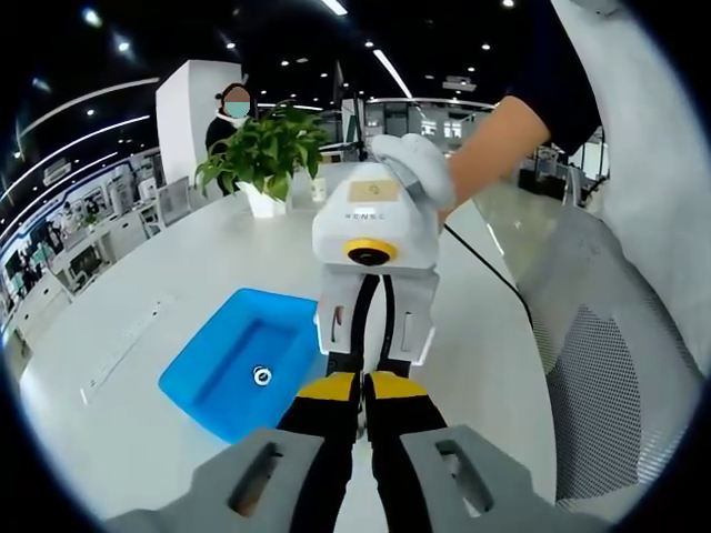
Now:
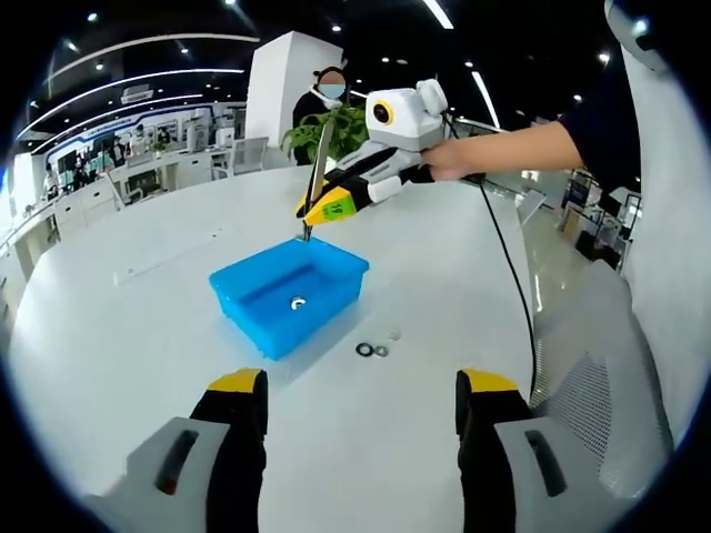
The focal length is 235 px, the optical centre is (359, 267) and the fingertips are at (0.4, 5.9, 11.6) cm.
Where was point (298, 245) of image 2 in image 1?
[237, 303]
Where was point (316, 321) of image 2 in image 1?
[287, 395]
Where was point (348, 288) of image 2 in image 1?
[306, 339]
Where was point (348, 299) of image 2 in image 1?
[311, 353]
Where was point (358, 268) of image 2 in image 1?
[308, 310]
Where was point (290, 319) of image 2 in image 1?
[259, 400]
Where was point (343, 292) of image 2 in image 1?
[303, 347]
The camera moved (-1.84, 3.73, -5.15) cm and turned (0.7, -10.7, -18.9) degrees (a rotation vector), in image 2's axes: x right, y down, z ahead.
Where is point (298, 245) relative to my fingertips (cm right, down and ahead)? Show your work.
Same point in image 1: (237, 303)
Lens distortion: small
With the camera's turn undone = (237, 303) rotated by (-0.7, 10.7, 18.9) degrees = (283, 272)
Parallax in y = 272 − 245 = 27 px
Pixels from centre = 272 − 267 = 5 px
Depth = (focal length × move down − pixels from centre × move ahead) / parallax = (235 × 3.73 − 5 × (-5.15)) / 27 = (876.55 − (-25.75)) / 27 = 902.3 / 27 = 33.4 cm
Right of the camera ≈ -9.0 cm
Down from the camera ≈ -3.2 cm
From the fingertips = (right, down, depth) − fingertips = (-9.0, -3.2, 33.4) − (0.4, 5.9, 11.6) = (-9.4, -9.1, 21.8) cm
Is that point where the fingertips would close? no
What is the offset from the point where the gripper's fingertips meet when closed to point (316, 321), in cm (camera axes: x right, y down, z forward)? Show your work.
Same point in image 1: (287, 395)
Lens distortion: too large to triangulate
Depth by eye ≈ 24.9 cm
Right of the camera ≈ -4.8 cm
Down from the camera ≈ 5.8 cm
From the fingertips = (right, down, depth) − fingertips = (-4.8, 5.8, 24.9) − (0.4, 5.9, 11.6) = (-5.2, -0.1, 13.3) cm
Is that point where the fingertips would close? no
